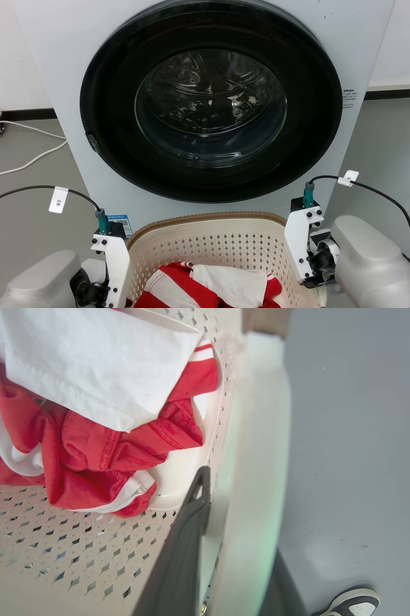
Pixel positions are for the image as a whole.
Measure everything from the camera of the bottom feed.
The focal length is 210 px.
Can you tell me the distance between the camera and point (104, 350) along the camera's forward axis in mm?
152

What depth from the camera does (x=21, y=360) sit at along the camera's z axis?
140mm

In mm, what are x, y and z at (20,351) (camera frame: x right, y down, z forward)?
(-121, -73, 138)

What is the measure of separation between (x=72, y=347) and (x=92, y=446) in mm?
71

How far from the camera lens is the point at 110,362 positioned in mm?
156

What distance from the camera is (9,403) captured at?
0.15 metres

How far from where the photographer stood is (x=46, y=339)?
142 millimetres

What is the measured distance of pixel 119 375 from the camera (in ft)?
0.53

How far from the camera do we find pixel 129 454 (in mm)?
184

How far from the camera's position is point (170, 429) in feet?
0.60

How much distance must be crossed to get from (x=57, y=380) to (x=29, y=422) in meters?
0.04

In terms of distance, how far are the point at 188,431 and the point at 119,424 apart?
6.0cm

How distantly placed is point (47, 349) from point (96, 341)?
33 mm

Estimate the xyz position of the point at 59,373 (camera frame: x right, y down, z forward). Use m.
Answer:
(-0.103, -0.063, 0.151)

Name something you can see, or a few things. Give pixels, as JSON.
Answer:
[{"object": "handle", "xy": [259, 437]}, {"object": "grey floor", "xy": [392, 437]}]
